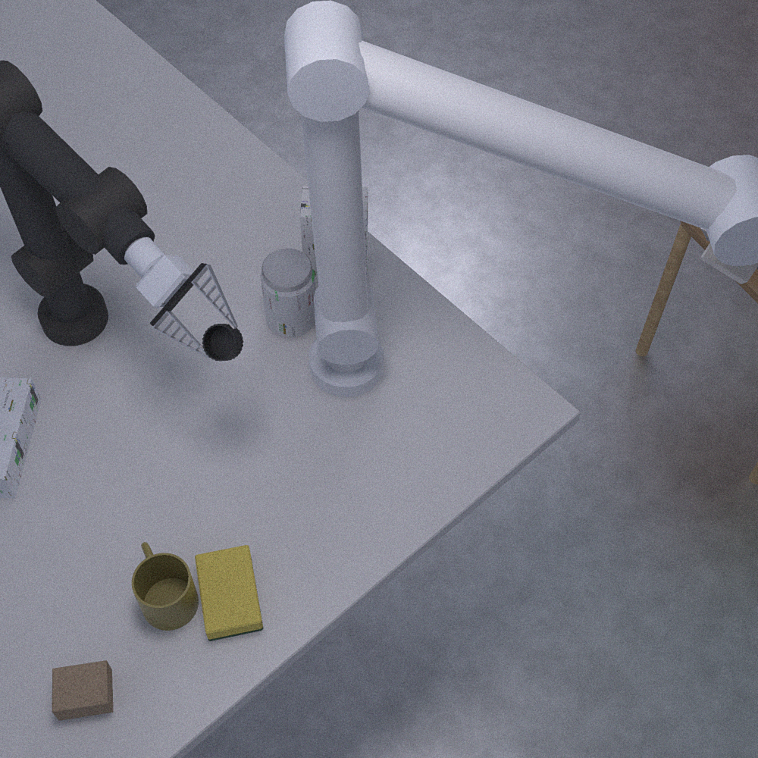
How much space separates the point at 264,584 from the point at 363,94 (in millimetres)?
673

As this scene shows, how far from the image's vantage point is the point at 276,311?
65.06 inches

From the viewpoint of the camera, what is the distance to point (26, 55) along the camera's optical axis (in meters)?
2.058

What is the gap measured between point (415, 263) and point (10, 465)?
1317mm

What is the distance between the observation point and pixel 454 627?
6.978 ft

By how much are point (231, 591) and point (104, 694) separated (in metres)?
0.201

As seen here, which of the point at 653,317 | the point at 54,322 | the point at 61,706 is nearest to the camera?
the point at 61,706

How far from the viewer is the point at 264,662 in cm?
142.1

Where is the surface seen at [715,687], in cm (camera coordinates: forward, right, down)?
(206.7, 63.3, 57.9)

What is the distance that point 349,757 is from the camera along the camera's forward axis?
6.526ft

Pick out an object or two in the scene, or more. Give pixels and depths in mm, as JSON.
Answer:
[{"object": "cap", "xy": [222, 342], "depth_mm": 1380}, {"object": "mug", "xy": [164, 588], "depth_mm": 1472}]

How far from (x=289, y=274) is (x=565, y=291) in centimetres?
112.6

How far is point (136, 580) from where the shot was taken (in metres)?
1.409

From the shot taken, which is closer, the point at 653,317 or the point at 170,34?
the point at 653,317

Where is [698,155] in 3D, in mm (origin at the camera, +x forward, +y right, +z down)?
(2833, 823, -575)

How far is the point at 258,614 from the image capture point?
142.6 cm

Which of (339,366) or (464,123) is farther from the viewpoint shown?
(339,366)

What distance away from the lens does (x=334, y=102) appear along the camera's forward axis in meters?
1.173
